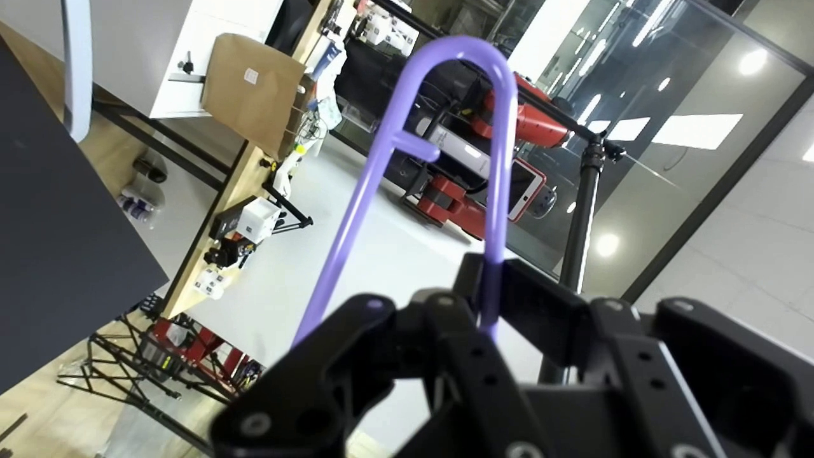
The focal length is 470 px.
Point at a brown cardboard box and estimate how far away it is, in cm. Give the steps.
Position in the image: (252, 74)
Opposite edges: (206, 80), (300, 110)
Size in pixels = sqrt((300 - 206)**2 + (110 - 80)**2) = 99 px
Actual size ~ 28.6 cm
Depth = focal length * actual size / size in pixels = 470 * 28.6 / 99 = 135.8 cm
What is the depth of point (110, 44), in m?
1.19
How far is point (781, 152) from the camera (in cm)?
241.6
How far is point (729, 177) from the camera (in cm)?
263.6
